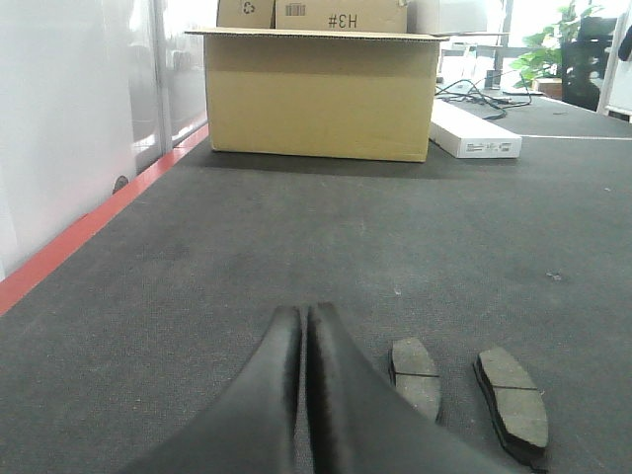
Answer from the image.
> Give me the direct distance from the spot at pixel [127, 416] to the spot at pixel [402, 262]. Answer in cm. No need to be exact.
I get 34 centimetres.
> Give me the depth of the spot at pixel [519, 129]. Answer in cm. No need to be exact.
Depth: 136 centimetres.
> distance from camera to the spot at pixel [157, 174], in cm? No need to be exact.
The spot at pixel [157, 174] sits about 87 centimetres away.
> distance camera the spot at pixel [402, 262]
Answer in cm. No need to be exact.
I'd estimate 56 centimetres.
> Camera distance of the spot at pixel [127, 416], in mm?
336 millimetres, roughly.
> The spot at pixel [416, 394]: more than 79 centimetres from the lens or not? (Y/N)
N.
